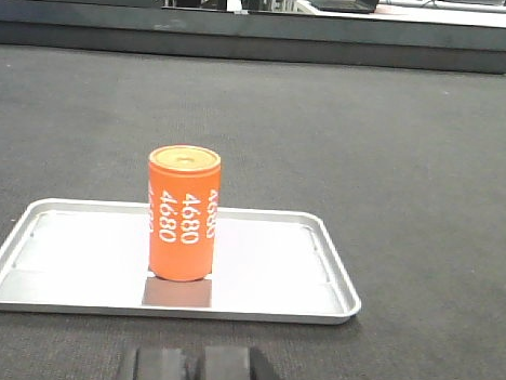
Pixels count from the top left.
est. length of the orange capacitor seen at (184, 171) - 9 centimetres.
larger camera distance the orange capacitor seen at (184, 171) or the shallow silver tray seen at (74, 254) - The shallow silver tray.
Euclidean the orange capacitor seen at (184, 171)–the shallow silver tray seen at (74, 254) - 11 centimetres.
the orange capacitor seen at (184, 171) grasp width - 4 centimetres.
